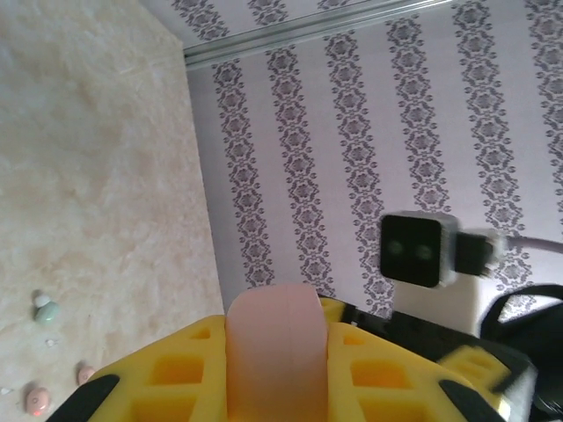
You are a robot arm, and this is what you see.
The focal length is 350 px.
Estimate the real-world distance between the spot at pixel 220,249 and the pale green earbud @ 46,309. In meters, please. That's roughly 0.517 m.
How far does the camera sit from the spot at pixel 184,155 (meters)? Approximately 0.674 m.
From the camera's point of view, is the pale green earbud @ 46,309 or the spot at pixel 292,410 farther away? I'd go with the pale green earbud @ 46,309.
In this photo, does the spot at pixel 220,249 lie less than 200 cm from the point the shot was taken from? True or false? true
